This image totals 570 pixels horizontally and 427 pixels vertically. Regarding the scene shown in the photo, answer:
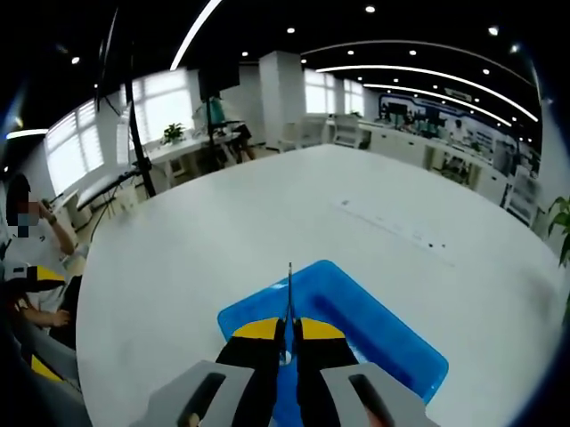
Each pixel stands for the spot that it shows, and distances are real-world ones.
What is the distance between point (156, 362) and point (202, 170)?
2.64 m

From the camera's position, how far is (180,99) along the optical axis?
2.85 meters

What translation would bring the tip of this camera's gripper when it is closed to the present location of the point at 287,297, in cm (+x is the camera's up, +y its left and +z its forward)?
(-0.5, 0.4, 4.9)

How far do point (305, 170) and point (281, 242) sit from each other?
1.178 ft

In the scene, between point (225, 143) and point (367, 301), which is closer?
point (367, 301)

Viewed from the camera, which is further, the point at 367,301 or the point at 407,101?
the point at 407,101

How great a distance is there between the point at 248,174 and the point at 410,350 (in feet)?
1.91

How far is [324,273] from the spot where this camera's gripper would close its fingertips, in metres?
0.07

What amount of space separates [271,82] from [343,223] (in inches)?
162.74

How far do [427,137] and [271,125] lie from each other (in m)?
3.82

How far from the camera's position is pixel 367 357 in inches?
5.44

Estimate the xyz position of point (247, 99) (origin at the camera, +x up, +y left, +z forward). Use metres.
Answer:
(3.130, 0.960, 3.680)

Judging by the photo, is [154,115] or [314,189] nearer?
[314,189]

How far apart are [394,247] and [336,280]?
15.5 centimetres

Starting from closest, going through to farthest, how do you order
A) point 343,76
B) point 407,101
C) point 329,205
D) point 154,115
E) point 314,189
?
point 329,205, point 314,189, point 154,115, point 407,101, point 343,76

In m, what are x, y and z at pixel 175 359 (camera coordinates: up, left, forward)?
(-0.140, 0.119, 0.138)

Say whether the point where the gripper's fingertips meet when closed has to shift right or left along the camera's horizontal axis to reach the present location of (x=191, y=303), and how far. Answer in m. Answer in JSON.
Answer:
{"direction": "left", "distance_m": 0.123}

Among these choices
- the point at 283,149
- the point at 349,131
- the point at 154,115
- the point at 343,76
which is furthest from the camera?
the point at 343,76

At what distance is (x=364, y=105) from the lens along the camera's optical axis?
4.86 metres

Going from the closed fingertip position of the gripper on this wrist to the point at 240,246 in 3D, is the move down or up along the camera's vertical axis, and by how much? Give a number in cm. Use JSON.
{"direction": "up", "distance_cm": 3.4}

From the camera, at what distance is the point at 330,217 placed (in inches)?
13.56

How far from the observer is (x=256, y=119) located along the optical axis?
4.07 meters

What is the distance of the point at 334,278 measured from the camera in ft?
0.58

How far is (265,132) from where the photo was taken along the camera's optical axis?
398.1 cm

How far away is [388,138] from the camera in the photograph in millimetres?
1960

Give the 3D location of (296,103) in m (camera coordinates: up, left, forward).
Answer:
(2.766, -0.199, 3.485)

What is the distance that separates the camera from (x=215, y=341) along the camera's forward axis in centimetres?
16.3
